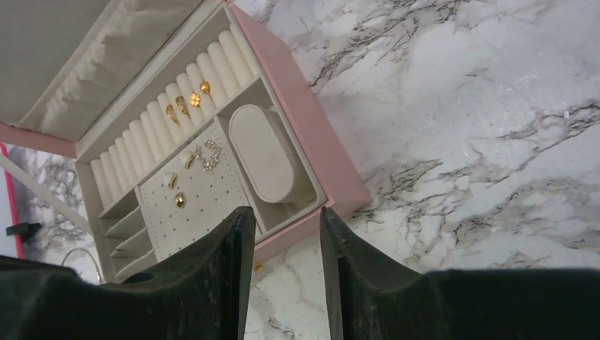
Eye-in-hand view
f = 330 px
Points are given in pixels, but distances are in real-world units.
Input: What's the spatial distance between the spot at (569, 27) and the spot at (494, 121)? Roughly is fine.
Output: 7 cm
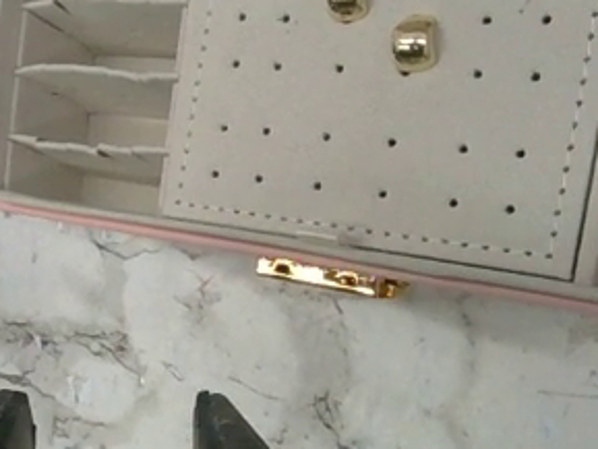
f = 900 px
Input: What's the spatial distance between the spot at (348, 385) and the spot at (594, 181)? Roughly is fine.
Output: 13 cm
